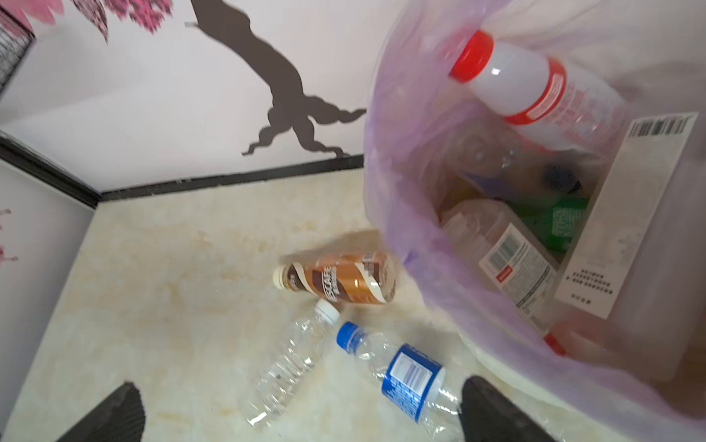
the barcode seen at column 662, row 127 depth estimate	23.7 cm
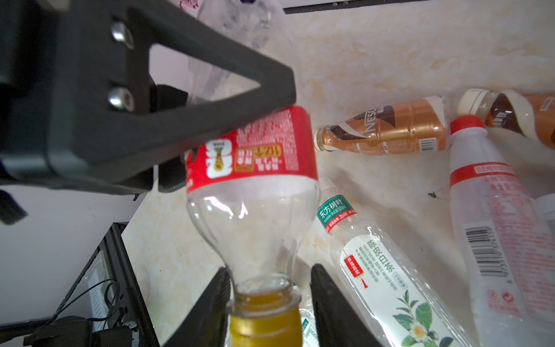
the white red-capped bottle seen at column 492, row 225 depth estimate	15.6 cm
